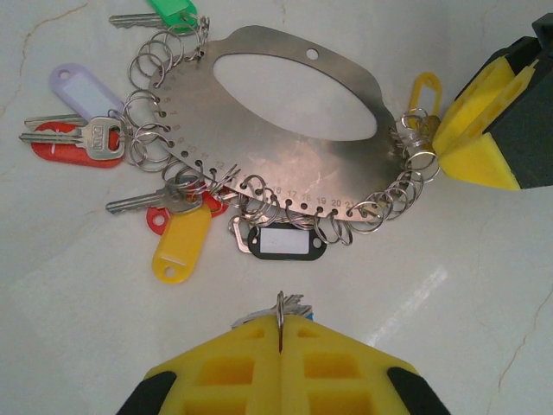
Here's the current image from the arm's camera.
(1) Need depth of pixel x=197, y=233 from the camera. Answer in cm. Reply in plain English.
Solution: The depth is 18.7 cm.
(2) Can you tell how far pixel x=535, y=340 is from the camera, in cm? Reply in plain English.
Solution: Somewhere near 22.4 cm.
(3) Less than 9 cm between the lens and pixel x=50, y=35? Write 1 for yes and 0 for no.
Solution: 0
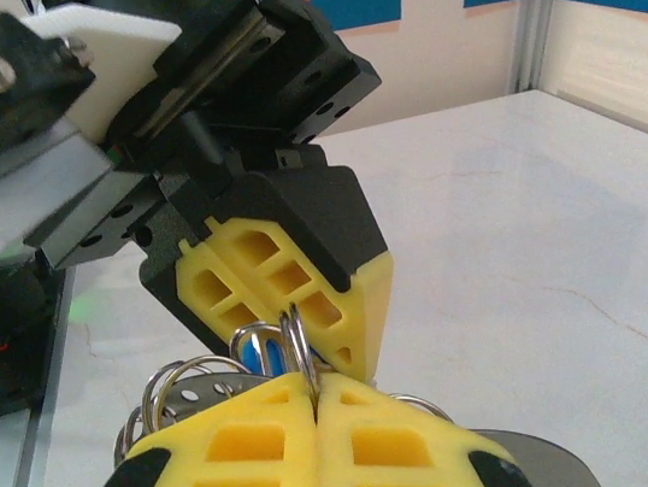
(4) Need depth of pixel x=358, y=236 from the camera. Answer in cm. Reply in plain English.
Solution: The depth is 13.4 cm.
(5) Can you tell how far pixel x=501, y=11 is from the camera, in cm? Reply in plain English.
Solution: Somewhere near 75.0 cm.
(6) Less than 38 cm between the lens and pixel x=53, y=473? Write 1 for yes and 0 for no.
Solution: 1
